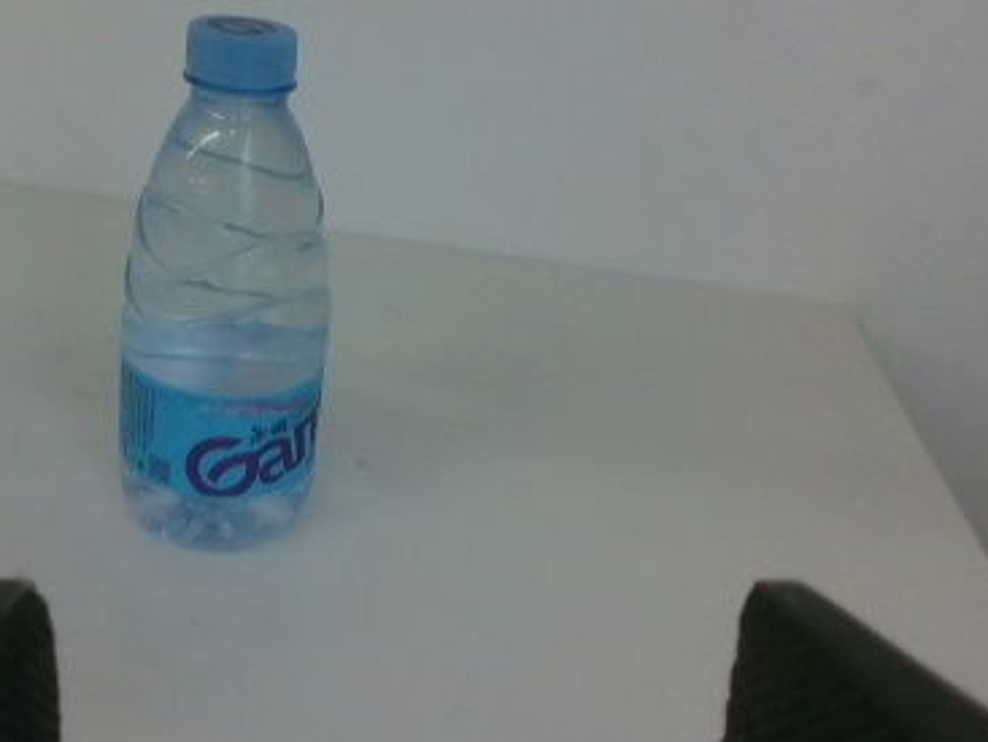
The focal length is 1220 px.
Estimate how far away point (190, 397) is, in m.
0.38
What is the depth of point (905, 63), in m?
0.60
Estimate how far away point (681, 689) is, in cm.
38.6
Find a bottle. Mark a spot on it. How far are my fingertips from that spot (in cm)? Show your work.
Where the fingertips would meet: pixel (404, 660), depth ≈ 11.9 cm
Bottle: pixel (230, 292), depth ≈ 36.6 cm
Ahead = object depth − fingertip depth = 36.6 − 11.9 = 24.7 cm
Right of the fingertips ≈ -3.8 cm
Down from the fingertips ≈ -4.4 cm
Straight-line distance = √(ahead² + right² + down²) = √(24.7² + (-3.8)² + (-4.4)²) = 25.4 cm
